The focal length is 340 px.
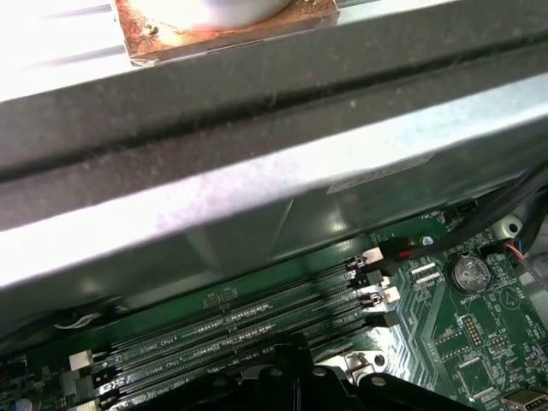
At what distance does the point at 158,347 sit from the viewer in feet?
0.535

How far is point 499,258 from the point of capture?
0.194 m

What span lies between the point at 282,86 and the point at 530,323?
217 mm

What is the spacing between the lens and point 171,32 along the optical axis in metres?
0.233

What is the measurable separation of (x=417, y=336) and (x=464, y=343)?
2.6 centimetres

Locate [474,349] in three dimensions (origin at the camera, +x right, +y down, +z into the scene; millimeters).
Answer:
(106, 74, 177)

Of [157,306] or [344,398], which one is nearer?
[344,398]

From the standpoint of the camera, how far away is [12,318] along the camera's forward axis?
0.119 m

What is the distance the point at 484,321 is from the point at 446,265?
35 millimetres

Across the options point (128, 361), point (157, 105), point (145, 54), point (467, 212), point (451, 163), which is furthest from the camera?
point (145, 54)

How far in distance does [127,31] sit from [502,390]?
0.313 metres

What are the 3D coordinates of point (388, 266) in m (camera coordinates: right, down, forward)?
(0.056, 0.028, 0.165)

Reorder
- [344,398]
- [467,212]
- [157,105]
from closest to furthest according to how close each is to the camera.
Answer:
[157,105]
[344,398]
[467,212]

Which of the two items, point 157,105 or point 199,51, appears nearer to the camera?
point 157,105

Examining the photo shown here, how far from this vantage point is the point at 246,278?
0.177 meters

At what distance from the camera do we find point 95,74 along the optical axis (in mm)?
230

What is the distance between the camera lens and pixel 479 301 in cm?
18.5

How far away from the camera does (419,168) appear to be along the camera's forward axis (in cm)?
10.2

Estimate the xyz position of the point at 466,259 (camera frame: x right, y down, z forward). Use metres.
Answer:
(0.106, 0.028, 0.185)

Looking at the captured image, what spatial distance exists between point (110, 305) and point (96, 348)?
0.021m

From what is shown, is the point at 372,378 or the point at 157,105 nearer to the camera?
the point at 157,105

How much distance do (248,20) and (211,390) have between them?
23.4cm

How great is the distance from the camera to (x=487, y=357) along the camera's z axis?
0.578 feet
